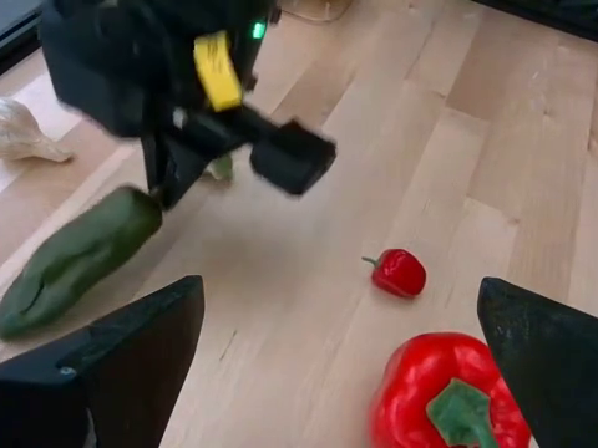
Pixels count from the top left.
Q1. Counting items across the picture from one side, which side, right or left, should you count from for the garlic bulb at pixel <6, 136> to be counted after the red pepper at pixel <399, 273>?
A) left
B) right
A1. B

Q2. Is it false or true that the red pepper at pixel <399, 273> lies on the side of the garlic bulb opposite the right?
A) false
B) true
A2. A

